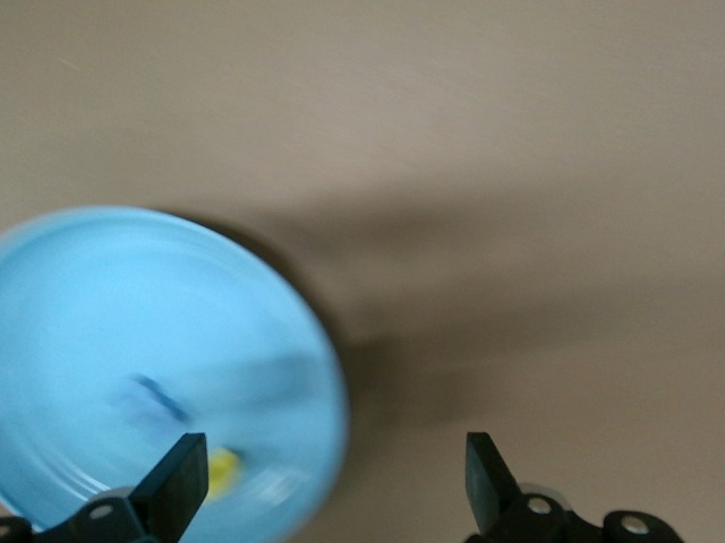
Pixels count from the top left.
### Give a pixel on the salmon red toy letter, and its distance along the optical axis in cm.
Not in the image

